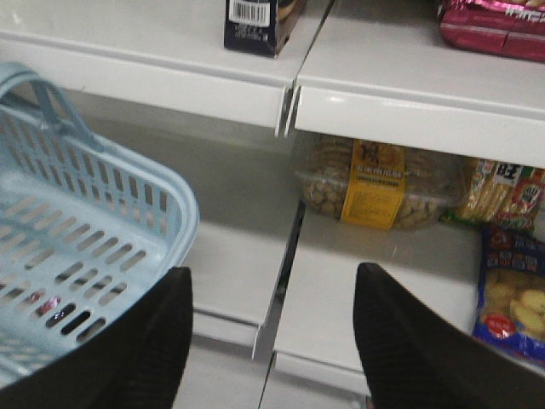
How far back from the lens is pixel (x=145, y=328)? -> 8.3 cm
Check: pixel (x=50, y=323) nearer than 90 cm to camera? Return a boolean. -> true
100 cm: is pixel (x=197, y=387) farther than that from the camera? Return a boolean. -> false
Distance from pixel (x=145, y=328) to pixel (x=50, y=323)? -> 43.6 cm
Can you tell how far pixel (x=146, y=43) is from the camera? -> 32.8 cm
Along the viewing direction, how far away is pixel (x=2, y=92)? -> 27.8 cm
